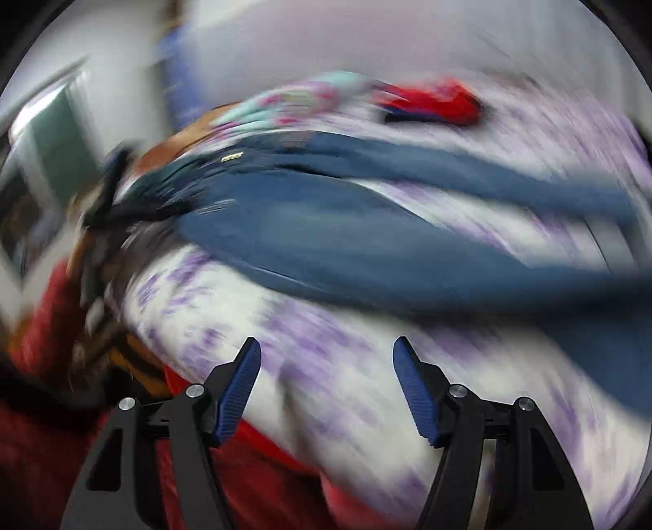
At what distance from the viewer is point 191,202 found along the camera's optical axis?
1.005 feet

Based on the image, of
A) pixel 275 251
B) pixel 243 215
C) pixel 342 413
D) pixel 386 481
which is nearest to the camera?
pixel 386 481

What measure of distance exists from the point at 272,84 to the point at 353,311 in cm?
121.5

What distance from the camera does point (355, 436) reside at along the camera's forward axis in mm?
106

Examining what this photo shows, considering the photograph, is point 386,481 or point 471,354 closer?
point 386,481

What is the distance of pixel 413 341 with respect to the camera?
136 millimetres

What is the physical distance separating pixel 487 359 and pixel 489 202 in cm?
17.6

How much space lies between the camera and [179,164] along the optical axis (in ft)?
1.628

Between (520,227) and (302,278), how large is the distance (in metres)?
0.204

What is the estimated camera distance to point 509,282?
0.125 meters

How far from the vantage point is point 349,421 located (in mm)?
112

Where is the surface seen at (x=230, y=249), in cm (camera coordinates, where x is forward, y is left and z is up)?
(21.9, 8.9, 2.6)

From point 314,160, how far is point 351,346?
10.37 inches

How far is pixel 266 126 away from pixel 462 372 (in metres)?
0.753

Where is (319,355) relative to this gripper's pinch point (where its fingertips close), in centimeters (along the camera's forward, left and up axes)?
(1.1, 0.6, -0.9)

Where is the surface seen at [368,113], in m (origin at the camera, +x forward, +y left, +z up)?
(0.576, -0.113, 0.449)

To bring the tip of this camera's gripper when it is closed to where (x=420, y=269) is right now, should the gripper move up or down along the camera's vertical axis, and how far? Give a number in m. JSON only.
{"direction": "up", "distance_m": 0.041}

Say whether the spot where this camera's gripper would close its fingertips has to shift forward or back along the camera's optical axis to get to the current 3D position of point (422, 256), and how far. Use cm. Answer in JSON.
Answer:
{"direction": "forward", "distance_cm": 2.6}

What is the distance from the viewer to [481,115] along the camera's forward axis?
0.392m

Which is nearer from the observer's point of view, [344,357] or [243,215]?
[344,357]

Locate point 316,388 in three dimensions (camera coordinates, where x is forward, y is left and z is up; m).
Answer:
(0.128, 0.006, -0.061)

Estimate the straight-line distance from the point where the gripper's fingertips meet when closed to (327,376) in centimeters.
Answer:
1.8

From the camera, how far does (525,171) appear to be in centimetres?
24.2

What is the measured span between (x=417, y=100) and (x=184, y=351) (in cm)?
60.9

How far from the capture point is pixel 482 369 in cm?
11.3

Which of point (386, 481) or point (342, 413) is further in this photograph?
point (342, 413)

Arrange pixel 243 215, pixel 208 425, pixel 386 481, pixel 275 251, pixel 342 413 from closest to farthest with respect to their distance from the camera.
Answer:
pixel 208 425 → pixel 386 481 → pixel 342 413 → pixel 275 251 → pixel 243 215
